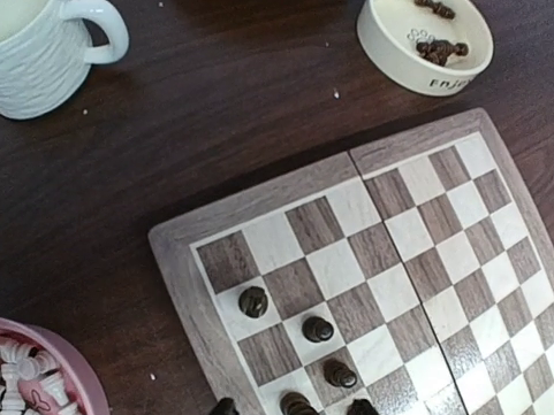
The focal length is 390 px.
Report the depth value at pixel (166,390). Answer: 9 inches
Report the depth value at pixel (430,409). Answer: 9 inches
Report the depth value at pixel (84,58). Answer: 10 inches
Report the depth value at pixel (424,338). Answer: 9 inches
